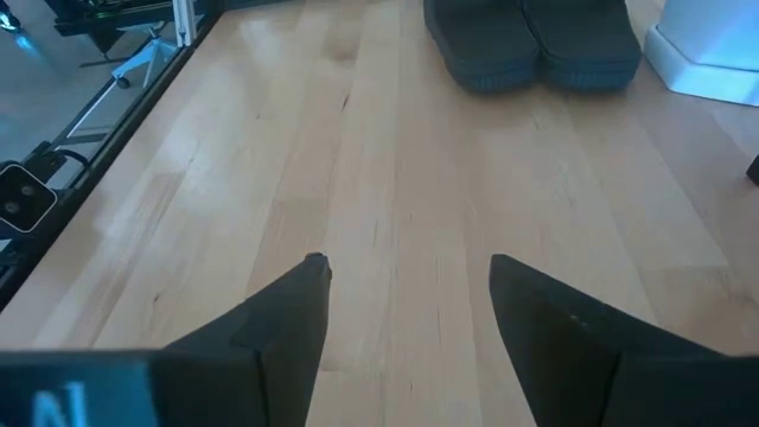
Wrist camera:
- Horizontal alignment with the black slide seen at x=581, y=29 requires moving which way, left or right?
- Right for the black slide seen at x=581, y=29.
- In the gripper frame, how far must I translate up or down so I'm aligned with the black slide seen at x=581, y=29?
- It's 0.089 metres up.
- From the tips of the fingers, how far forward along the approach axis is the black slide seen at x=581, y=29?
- 0.280 metres or so.
